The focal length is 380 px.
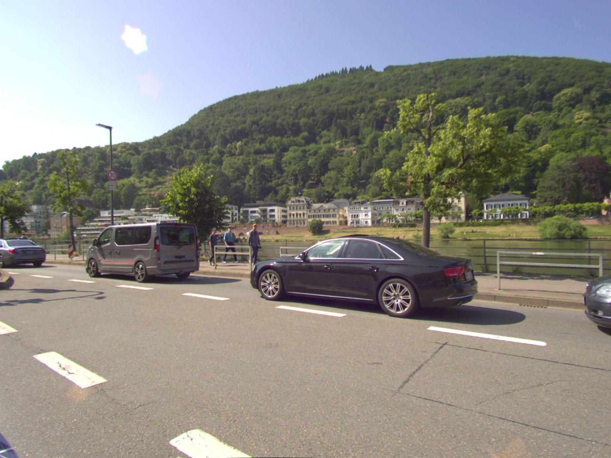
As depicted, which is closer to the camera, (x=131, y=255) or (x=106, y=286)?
(x=106, y=286)

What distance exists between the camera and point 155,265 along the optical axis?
38.0 ft

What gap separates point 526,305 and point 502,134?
5350mm

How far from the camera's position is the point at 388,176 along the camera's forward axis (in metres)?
12.6

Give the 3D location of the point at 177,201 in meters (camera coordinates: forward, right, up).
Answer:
(18.87, -6.49, 1.37)

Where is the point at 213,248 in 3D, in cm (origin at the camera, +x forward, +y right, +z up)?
(1660, -408, -83)

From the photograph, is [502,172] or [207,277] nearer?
[502,172]

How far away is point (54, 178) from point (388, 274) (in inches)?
1046

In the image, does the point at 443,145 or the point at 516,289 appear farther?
the point at 443,145

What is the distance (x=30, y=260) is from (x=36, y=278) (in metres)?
5.95

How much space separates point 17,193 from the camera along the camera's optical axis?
3286 centimetres

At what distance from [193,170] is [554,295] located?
15361 millimetres

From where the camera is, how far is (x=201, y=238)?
13.0 meters

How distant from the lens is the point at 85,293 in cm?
964

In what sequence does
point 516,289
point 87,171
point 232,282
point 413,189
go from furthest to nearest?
point 87,171
point 413,189
point 232,282
point 516,289

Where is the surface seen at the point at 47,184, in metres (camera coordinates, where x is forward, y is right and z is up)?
(24.29, -17.33, 2.87)

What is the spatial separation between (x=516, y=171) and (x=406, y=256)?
281 inches

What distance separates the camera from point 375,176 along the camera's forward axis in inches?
493

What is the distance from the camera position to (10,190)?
32.6m

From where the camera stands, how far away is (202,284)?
38.2 ft

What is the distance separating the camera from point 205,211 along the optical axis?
61.5 ft

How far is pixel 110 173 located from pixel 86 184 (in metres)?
7.42

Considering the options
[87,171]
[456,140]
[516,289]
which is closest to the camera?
[516,289]
